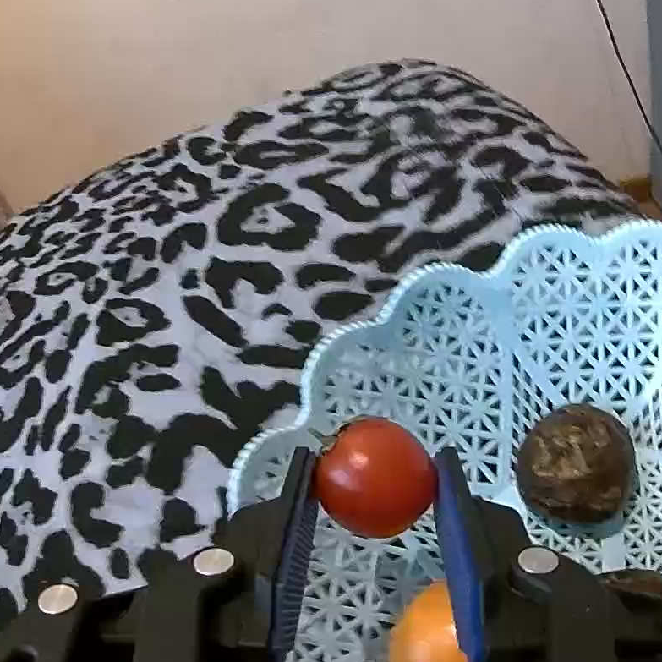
Does a 0.46 inches opening suffice to grasp the red tomato across its width?
No
